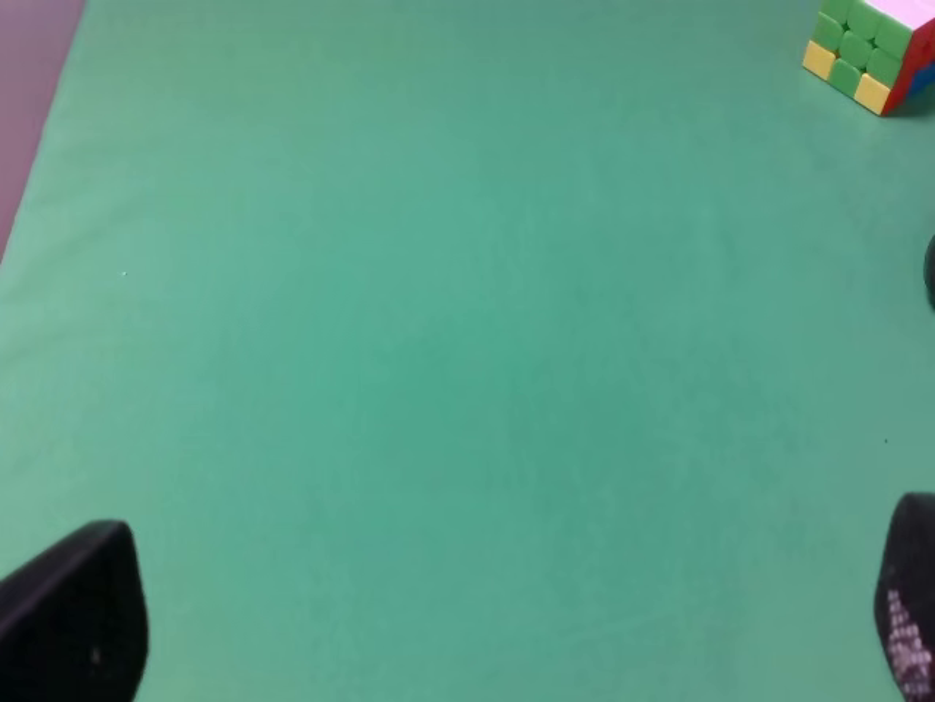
the colourful cube @ x=871, y=47 distance from lens (inches): 17.8
jaw alignment to the colourful cube @ x=871, y=47 (inches; use signs: + is right and down): +7.8, -1.7
